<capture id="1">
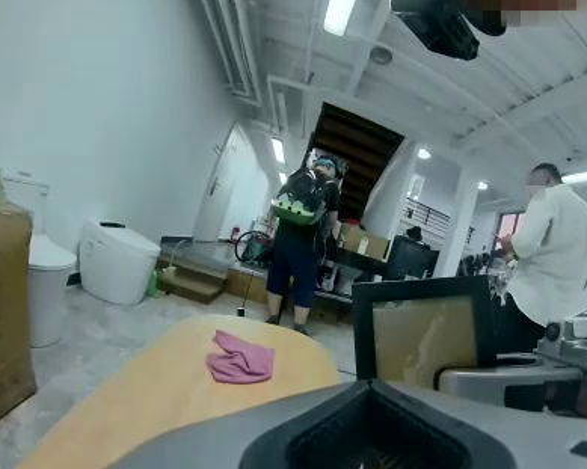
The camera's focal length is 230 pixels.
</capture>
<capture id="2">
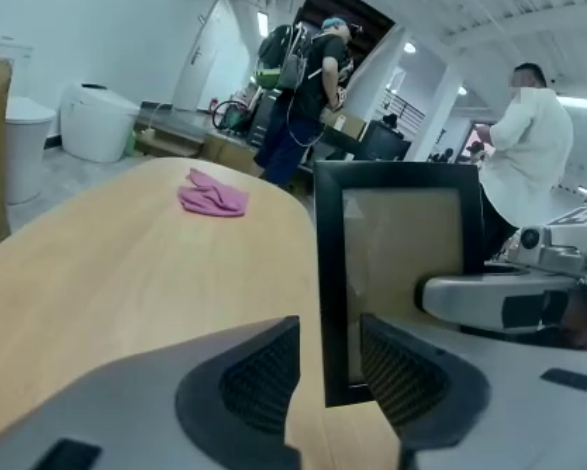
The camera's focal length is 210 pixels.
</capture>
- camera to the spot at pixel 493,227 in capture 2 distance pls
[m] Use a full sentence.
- The spot at pixel 493,227 in capture 2 sits 0.75 metres from the camera.
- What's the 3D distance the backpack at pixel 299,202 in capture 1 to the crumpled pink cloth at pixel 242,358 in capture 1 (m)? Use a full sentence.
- Measured in 3D, the distance from the backpack at pixel 299,202 in capture 1 to the crumpled pink cloth at pixel 242,358 in capture 1 is 1.10 metres.
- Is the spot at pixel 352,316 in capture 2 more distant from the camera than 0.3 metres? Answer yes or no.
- No
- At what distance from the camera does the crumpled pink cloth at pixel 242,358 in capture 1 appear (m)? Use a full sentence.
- The crumpled pink cloth at pixel 242,358 in capture 1 sits 0.52 metres from the camera.
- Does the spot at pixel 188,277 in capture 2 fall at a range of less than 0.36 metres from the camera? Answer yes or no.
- Yes
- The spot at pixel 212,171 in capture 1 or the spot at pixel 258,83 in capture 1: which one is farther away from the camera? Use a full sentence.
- Ranking the spot at pixel 212,171 in capture 1 and the spot at pixel 258,83 in capture 1 by depth, the farther comes out as the spot at pixel 212,171 in capture 1.
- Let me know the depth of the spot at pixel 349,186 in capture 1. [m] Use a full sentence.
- The spot at pixel 349,186 in capture 1 is at a depth of 4.02 metres.
